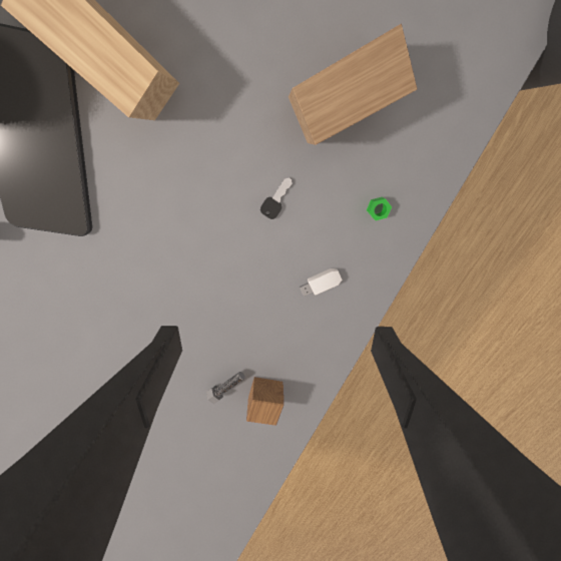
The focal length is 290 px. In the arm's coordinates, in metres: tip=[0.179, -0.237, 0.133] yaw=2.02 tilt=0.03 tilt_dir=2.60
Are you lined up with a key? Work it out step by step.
Key: pixel (274, 200)
Going straight down, the gripper lands at: (273, 216)
Offset right in the picture ≈ 0.001 m
Offset up in the picture ≈ 0.016 m
Picture right, in the arm's axes = (cos(yaw), sin(yaw)) = (cos(2.02), sin(2.02)) = (-0.434, 0.901)
Picture up, in the arm's axes = (-sin(yaw), cos(yaw)) = (-0.901, -0.434)
Move = offset right × picture right + offset up × picture up = 0.001 × (-0.434, 0.901) + 0.016 × (-0.901, -0.434) = (-0.015, -0.006) m
Goal = tip + move = (0.179, -0.237) + (-0.015, -0.006) = (0.164, -0.243) m
Distance to move = √((-0.015)² + (-0.006)²) = 0.016 m
Lined up (within 0.02 m)? 0.016 < 0.02, so yes
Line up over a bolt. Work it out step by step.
Bolt: pixel (222, 388)
Going straight down, the gripper lands at: (273, 216)
Offset right in the picture ≈ -0.067 m
Offset up in the picture ≈ -0.223 m
Picture right, in the arm's axes = (cos(yaw), sin(yaw)) = (cos(2.02), sin(2.02)) = (-0.434, 0.901)
Picture up, in the arm's axes = (-sin(yaw), cos(yaw)) = (-0.901, -0.434)
Move = offset right × picture right + offset up × picture up = -0.067 × (-0.434, 0.901) + (-0.223) × (-0.901, -0.434) = (0.230, 0.036) m
Goal = tip + move = (0.179, -0.237) + (0.230, 0.036) = (0.409, -0.201) m
Distance to move = √(0.230² + 0.036²) = 0.233 m
Lined up already (within 0.02 m)? 0.233 ≥ 0.02, so no
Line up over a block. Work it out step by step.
Block: pixel (354, 87)
Going straight down, the gripper lands at: (273, 216)
Offset right in the picture ≈ 0.055 m
Offset up in the picture ≈ 0.102 m
Picture right, in the arm's axes = (cos(yaw), sin(yaw)) = (cos(2.02), sin(2.02)) = (-0.434, 0.901)
Picture up, in the arm's axes = (-sin(yaw), cos(yaw)) = (-0.901, -0.434)
Move = offset right × picture right + offset up × picture up = 0.055 × (-0.434, 0.901) + 0.102 × (-0.901, -0.434) = (-0.116, 0.005) m
Goal = tip + move = (0.179, -0.237) + (-0.116, 0.005) = (0.063, -0.232) m
Distance to move = √((-0.116)² + 0.005²) = 0.116 m
Lined up already (within 0.02 m)? 0.116 ≥ 0.02, so no
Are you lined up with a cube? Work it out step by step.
Cube: pixel (265, 401)
Going straight down, the gripper lands at: (273, 216)
Offset right in the picture ≈ -0.010 m
Offset up in the picture ≈ -0.219 m
Picture right, in the arm's axes = (cos(yaw), sin(yaw)) = (cos(2.02), sin(2.02)) = (-0.434, 0.901)
Picture up, in the arm's axes = (-sin(yaw), cos(yaw)) = (-0.901, -0.434)
Move = offset right × picture right + offset up × picture up = -0.010 × (-0.434, 0.901) + (-0.219) × (-0.901, -0.434) = (0.202, 0.086) m
Goal = tip + move = (0.179, -0.237) + (0.202, 0.086) = (0.381, -0.151) m
Distance to move = √(0.202² + 0.086²) = 0.220 m
Lined up (within 0.02 m)? 0.220 ≥ 0.02, so no
